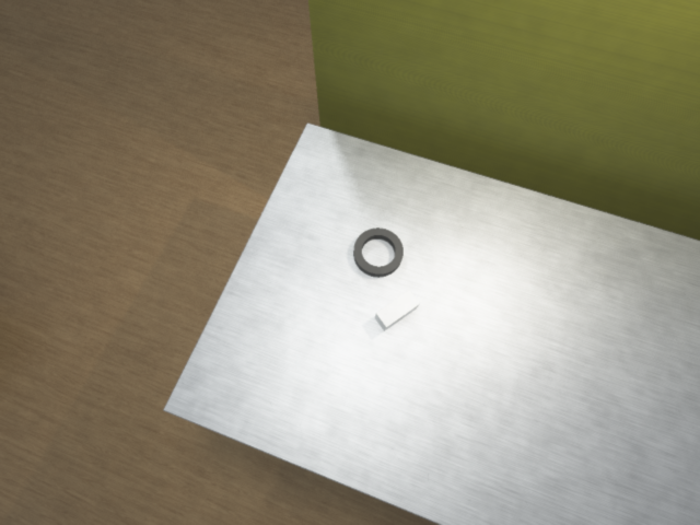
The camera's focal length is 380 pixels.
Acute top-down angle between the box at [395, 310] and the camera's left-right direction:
35 degrees
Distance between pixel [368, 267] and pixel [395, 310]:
12 centimeters
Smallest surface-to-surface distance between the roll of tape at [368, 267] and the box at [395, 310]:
6 centimeters
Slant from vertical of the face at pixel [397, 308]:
89 degrees
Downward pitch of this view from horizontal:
69 degrees
